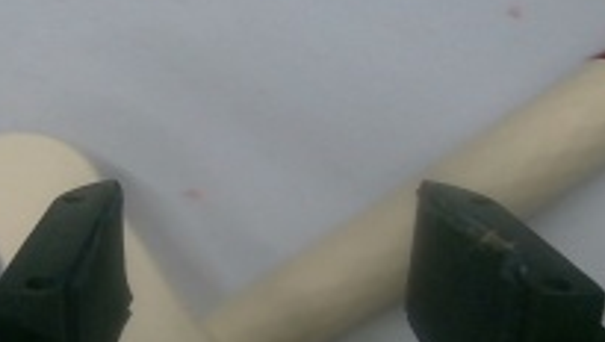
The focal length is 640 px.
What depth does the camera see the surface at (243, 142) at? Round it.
about 18 centimeters
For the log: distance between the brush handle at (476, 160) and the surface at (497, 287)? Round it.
about 9 centimeters
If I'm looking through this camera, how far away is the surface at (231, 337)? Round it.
about 15 centimeters
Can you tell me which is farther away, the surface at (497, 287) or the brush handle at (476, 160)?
the brush handle at (476, 160)
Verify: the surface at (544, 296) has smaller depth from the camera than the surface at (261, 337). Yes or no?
yes
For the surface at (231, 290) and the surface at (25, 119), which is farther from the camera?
the surface at (25, 119)
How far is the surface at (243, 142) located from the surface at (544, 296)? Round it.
about 12 centimeters
